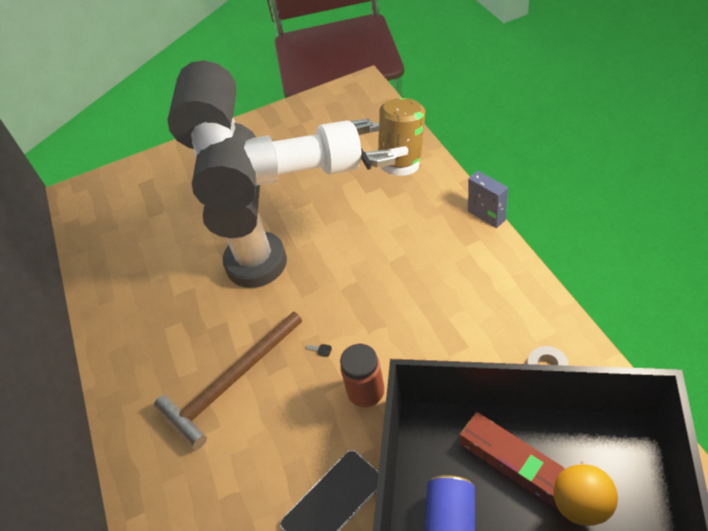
viewer distance to pixel <336, 165>: 100 cm.
farther object (the jar at <362, 375> | pixel <596, 202>): Pixel <596, 202>.
the hammer at <220, 385> depth (from camera): 109 cm.
camera range to the phone at <334, 496>: 96 cm.
the hammer at <220, 385> to the phone at <334, 496> dist: 27 cm.
depth of pixel <302, 444>: 103 cm.
